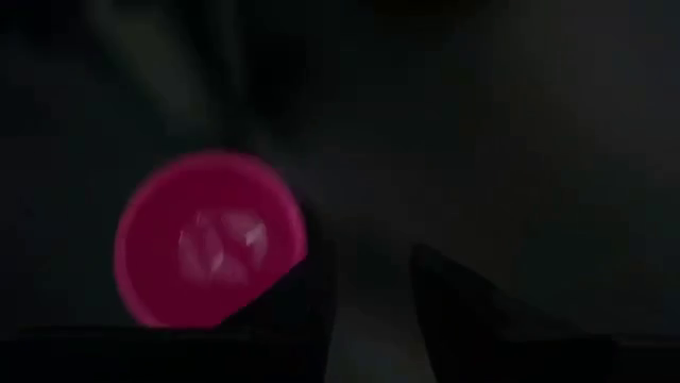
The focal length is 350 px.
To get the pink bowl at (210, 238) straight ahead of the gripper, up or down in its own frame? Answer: down
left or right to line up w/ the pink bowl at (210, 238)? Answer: left
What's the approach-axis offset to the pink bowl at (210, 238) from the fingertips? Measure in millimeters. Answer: around 119 millimeters
